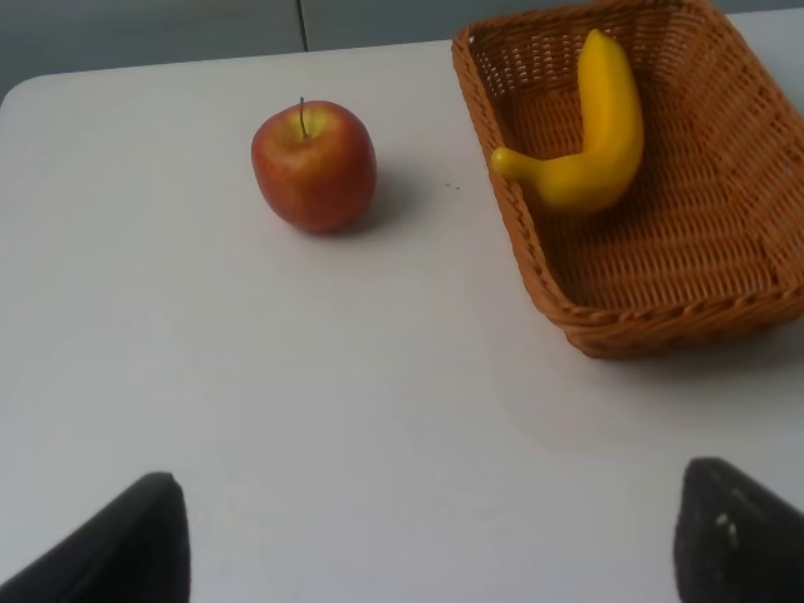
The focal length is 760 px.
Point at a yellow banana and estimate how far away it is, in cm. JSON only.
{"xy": [591, 126], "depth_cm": 49.9}
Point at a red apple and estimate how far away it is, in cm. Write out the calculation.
Pixel: (315, 167)
Edges: (284, 109), (350, 223)
Size in pixels = sqrt((350 - 284)^2 + (223 - 109)^2) = 132 px
True size ≈ 8.4 cm
Distance = focal length * true size / size in pixels = 760 * 8.4 / 132 = 48.4 cm
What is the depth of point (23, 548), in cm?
38.3
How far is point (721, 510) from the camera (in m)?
0.107
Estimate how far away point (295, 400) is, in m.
0.433
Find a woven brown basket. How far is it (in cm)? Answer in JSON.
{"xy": [704, 315], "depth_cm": 37.8}
